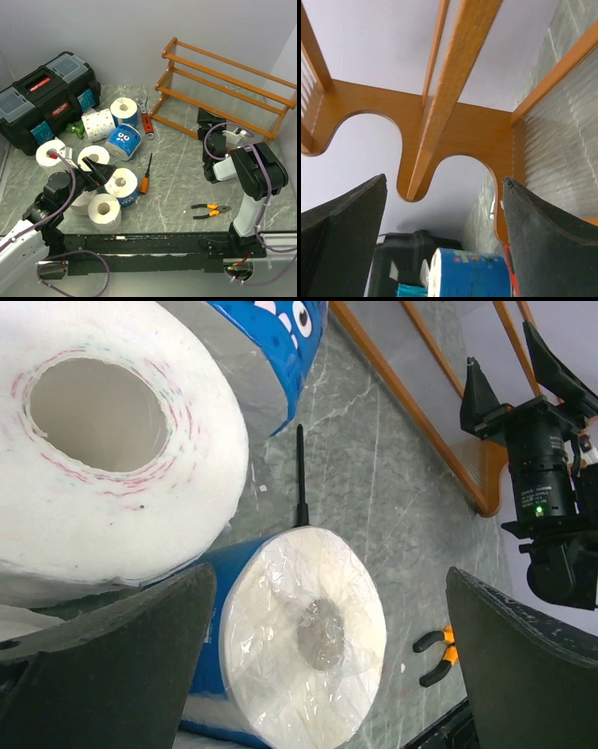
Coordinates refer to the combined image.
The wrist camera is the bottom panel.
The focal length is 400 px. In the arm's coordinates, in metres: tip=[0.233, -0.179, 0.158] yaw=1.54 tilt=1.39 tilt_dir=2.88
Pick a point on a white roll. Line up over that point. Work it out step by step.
White roll: pixel (91, 441)
Going straight down, the gripper lands at: (254, 590)
Error right in the image ≈ -0.077 m
Error up in the image ≈ 0.032 m
Image right, in the arm's axes = (cos(yaw), sin(yaw)) = (cos(1.54), sin(1.54)) = (0.031, 1.000)
Image up, in the arm's axes = (-sin(yaw), cos(yaw)) = (-1.000, 0.031)
Move = error right × image right + error up × image up = -0.077 × (0.031, 1.000) + 0.032 × (-1.000, 0.031) = (-0.034, -0.076) m
New position = tip + move = (0.233, -0.179) + (-0.034, -0.076) = (0.199, -0.255) m
Length of the move = √((-0.034)² + (-0.076)²) = 0.083 m
Lined up before the move (within 0.02 m)? 0.083 ≥ 0.02, so no
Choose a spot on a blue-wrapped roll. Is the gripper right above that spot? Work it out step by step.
Blue-wrapped roll: pixel (287, 647)
Going straight down, the gripper lands at: (254, 590)
Error right in the image ≈ 0.022 m
Error up in the image ≈ -0.021 m
Image right, in the arm's axes = (cos(yaw), sin(yaw)) = (cos(1.54), sin(1.54)) = (0.031, 1.000)
Image up, in the arm's axes = (-sin(yaw), cos(yaw)) = (-1.000, 0.031)
Move = error right × image right + error up × image up = 0.022 × (0.031, 1.000) + (-0.021) × (-1.000, 0.031) = (0.022, 0.021) m
New position = tip + move = (0.233, -0.179) + (0.022, 0.021) = (0.255, -0.158) m
Length of the move = √(0.022² + 0.021²) = 0.030 m
Lined up (within 0.02 m)? 0.030 ≥ 0.02, so no
